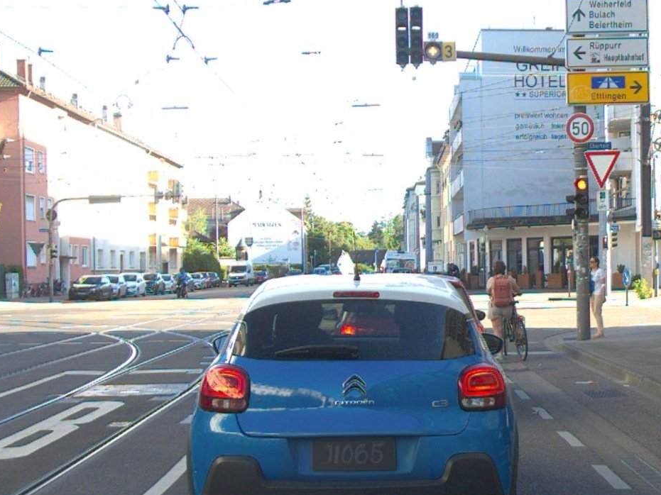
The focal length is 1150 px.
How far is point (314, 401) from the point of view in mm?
5618

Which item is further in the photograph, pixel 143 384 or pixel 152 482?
pixel 143 384

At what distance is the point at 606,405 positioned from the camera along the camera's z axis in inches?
504

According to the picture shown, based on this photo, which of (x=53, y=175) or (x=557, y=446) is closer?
(x=557, y=446)

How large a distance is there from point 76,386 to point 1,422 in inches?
136

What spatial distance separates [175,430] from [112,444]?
1.18 metres

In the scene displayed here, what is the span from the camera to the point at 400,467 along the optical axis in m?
5.47

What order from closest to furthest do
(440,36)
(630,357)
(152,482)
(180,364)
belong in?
(152,482) → (630,357) → (180,364) → (440,36)

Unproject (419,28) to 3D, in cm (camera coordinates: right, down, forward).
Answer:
(178, -420, 2299)

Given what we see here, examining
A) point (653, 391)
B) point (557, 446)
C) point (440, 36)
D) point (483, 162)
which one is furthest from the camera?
point (483, 162)

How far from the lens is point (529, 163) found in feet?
241

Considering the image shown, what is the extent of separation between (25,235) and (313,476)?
226 ft

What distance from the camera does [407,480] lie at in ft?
18.0

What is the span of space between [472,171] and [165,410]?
2452 inches

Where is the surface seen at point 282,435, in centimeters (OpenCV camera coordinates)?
(-23, 86, 557)

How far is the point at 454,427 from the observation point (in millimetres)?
5558

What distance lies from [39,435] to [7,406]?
2.74 meters

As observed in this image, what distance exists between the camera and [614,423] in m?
11.4

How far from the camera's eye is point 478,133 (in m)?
73.7

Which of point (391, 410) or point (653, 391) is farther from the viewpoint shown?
point (653, 391)

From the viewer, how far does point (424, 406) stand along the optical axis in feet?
18.3

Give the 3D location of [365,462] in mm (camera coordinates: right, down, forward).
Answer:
(166, 984, 5495)

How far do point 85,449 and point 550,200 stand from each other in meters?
65.2
